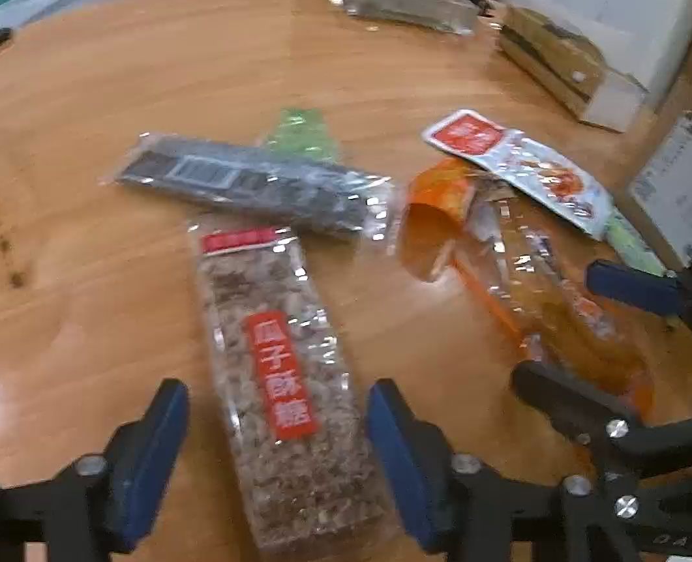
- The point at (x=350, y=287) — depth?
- approximately 6.3 inches
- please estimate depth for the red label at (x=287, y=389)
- approximately 4.7 inches
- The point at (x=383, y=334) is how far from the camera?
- approximately 6.0 inches
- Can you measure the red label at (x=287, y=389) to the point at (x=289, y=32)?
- approximately 12.6 inches
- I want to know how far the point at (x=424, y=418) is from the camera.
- approximately 5.3 inches
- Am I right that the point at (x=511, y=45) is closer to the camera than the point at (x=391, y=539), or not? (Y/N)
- N
